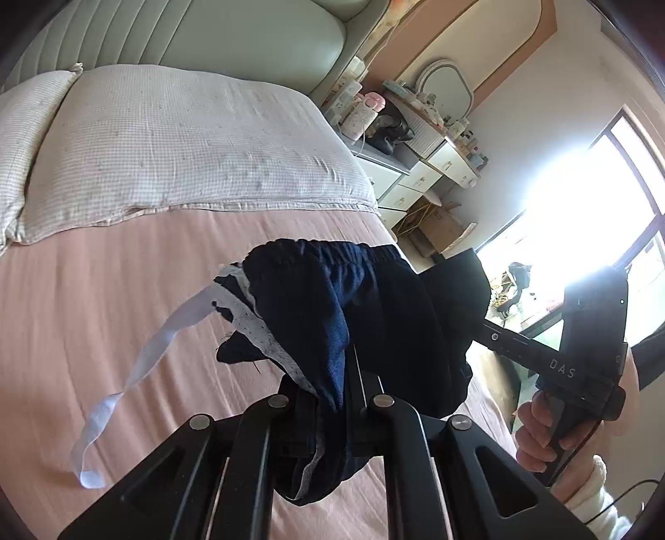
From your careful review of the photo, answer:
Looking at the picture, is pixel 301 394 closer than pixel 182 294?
Yes

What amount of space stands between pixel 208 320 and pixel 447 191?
1717mm

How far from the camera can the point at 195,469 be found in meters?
0.045

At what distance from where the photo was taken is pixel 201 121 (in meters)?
0.309

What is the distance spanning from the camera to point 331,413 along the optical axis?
8.2cm

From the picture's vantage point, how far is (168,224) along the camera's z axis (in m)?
0.261

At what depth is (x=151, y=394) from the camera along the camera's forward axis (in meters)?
0.164

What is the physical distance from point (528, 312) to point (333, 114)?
9.202 feet

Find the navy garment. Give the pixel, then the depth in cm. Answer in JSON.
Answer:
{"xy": [332, 299], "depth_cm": 9.8}

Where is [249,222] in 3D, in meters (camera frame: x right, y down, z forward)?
(-0.111, -0.086, 0.339)

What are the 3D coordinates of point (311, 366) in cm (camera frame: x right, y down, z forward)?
(-0.6, 2.8, 8.5)

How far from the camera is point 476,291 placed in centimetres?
17.2

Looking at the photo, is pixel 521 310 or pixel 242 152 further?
pixel 521 310

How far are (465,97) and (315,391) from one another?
6.000 feet

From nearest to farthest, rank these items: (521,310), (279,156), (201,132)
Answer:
(201,132), (279,156), (521,310)

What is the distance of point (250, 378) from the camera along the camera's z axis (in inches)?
8.95

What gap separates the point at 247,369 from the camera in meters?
0.231

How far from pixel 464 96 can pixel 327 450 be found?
6.018 ft

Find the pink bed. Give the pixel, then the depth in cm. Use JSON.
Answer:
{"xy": [124, 290], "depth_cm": 19.3}
